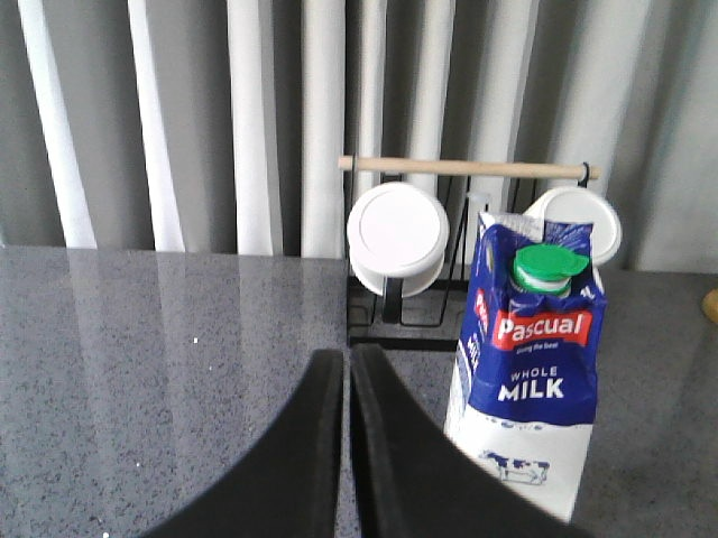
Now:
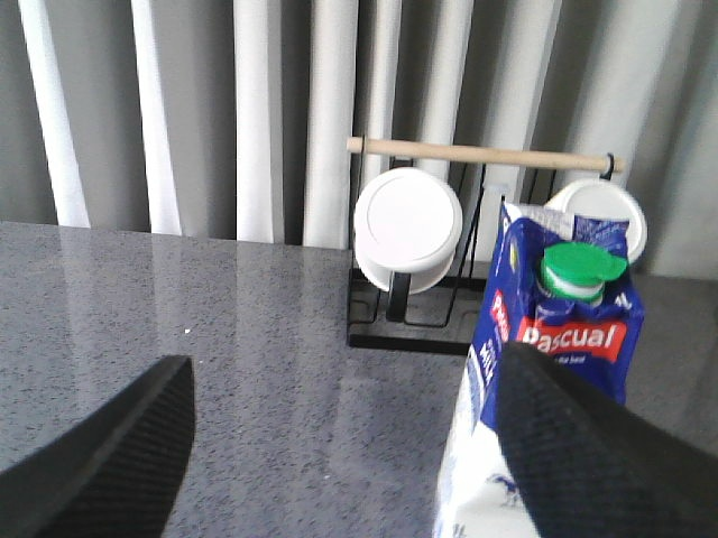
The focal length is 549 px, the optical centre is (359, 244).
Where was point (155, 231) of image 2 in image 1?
[159, 248]
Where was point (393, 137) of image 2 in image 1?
[382, 154]
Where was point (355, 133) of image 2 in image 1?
[346, 150]
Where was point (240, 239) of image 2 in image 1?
[241, 253]
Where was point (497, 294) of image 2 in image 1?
[479, 292]
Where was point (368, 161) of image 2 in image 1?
[359, 178]
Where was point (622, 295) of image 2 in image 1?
[586, 288]
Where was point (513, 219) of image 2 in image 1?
[487, 226]
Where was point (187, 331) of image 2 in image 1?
[195, 340]
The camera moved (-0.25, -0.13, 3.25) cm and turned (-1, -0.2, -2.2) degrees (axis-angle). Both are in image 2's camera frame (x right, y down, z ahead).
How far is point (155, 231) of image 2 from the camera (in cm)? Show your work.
Match in image 1: (159, 248)
Lens distortion: small
With the camera's turn undone = (159, 248) rotated by (1, 0.2, 2.2) degrees = (161, 231)
Parallax in x = 161 − 155 = 6 px, too small to triangulate
Depth ≈ 69.4 cm
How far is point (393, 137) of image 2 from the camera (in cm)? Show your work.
Match in image 1: (382, 154)
Lens distortion: small
With the camera's turn undone = (382, 154) rotated by (1, 0.2, 2.2) degrees = (388, 145)
Parallax in y = 145 − 137 = 8 px, too small to triangulate
Depth ≈ 63.1 cm
